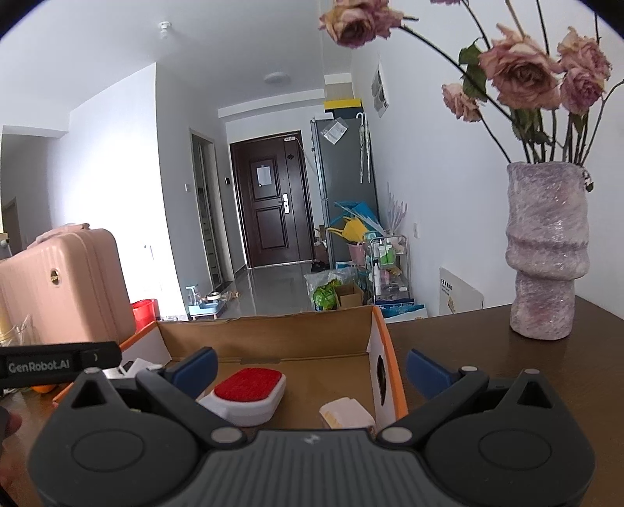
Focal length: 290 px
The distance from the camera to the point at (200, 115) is 323 cm.
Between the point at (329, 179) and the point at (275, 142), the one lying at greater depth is the point at (275, 142).
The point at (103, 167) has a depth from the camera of 226 cm.
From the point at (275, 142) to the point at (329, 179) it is 205 cm.
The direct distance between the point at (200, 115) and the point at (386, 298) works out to 336 cm.
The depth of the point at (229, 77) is 284 cm.
